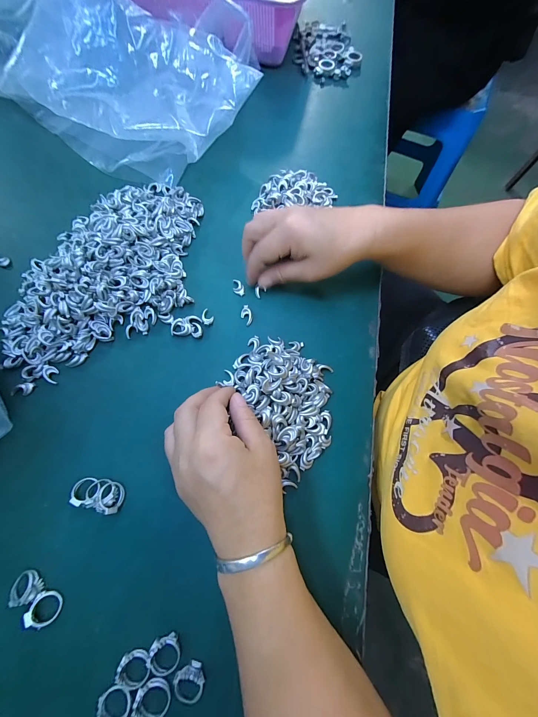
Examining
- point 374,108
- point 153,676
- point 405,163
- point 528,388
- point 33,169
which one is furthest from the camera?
point 405,163

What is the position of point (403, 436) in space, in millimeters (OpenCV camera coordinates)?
(110, 64, 220)

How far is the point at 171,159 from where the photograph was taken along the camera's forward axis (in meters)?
0.345

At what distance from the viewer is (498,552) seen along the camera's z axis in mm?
125

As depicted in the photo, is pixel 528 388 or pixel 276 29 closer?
pixel 528 388

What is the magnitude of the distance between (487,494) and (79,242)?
16.18 inches

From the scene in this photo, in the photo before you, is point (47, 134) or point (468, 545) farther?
point (47, 134)

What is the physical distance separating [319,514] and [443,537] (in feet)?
0.344

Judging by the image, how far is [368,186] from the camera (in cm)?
36.6

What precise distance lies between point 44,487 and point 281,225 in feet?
1.019

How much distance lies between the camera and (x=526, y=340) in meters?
0.173

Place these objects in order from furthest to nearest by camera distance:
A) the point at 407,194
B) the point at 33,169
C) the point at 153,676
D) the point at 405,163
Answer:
the point at 407,194, the point at 405,163, the point at 33,169, the point at 153,676

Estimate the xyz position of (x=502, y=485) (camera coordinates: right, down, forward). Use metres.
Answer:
(0.123, 0.067, 0.142)

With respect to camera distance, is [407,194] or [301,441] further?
[407,194]

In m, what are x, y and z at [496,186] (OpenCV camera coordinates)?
(1.254, -0.946, 1.488)

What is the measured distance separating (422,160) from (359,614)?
1652mm

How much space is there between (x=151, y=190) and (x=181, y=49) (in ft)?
0.631

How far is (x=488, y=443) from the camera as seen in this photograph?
6.18 inches

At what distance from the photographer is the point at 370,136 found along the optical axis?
39.6 centimetres

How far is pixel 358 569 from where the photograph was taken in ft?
0.736

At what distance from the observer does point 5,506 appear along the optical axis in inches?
8.95

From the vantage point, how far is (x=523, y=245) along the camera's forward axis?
0.229 metres

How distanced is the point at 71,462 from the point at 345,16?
2.690ft
